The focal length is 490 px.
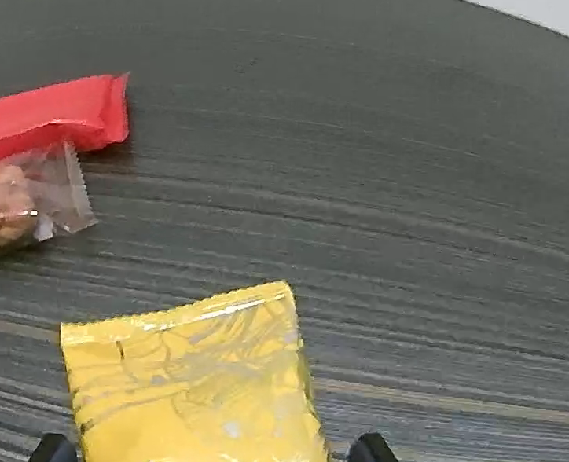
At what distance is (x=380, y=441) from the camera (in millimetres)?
98

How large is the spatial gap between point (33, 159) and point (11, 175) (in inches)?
0.56

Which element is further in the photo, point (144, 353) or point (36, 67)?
point (36, 67)

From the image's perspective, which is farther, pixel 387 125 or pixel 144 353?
pixel 387 125

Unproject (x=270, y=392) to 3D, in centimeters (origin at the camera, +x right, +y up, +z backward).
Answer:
(-0.3, -3.9, -11.4)

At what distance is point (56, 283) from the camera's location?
154 millimetres

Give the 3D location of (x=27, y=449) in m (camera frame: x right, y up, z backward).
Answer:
(-0.073, -0.061, -0.114)

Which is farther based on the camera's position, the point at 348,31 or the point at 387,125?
the point at 348,31

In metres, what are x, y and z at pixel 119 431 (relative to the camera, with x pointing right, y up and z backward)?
(-0.039, -0.047, -0.102)

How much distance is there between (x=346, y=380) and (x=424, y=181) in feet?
0.344

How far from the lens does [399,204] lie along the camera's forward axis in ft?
0.648

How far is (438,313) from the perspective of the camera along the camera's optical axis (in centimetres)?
16.4

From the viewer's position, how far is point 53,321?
14.3 centimetres

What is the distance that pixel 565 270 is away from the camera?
188 mm

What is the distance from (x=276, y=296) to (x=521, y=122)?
0.213 meters

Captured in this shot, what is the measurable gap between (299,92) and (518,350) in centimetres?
16.1

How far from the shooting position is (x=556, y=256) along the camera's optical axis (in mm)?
192

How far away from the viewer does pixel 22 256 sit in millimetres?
160

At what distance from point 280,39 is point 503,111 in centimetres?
14.1

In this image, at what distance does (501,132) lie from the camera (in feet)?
0.818

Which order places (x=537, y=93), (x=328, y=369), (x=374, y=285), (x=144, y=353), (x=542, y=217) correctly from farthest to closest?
(x=537, y=93)
(x=542, y=217)
(x=374, y=285)
(x=328, y=369)
(x=144, y=353)

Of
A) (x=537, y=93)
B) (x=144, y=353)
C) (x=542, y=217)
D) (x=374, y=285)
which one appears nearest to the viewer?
(x=144, y=353)

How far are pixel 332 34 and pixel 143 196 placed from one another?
0.188 m
